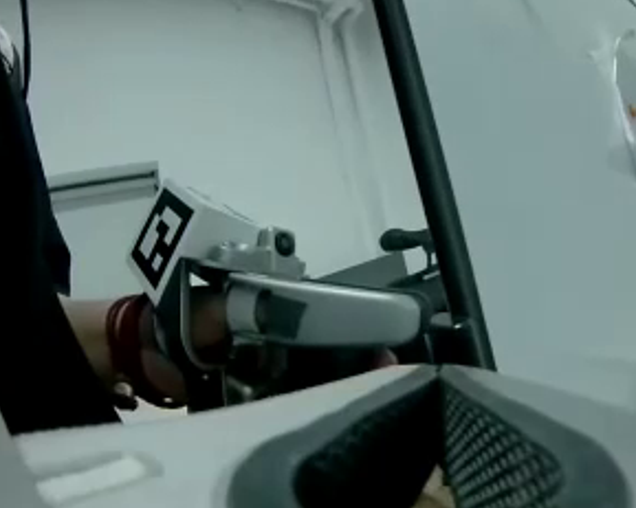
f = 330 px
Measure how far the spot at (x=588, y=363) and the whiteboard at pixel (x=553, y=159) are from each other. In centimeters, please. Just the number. 16.6
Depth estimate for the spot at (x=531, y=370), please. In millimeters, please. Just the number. 173
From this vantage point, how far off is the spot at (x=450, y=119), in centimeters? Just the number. 16.1
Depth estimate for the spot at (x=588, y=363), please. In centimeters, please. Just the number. 19.6
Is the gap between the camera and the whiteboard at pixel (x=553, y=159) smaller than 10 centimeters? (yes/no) No.
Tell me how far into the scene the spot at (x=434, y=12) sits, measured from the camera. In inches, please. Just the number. 6.3
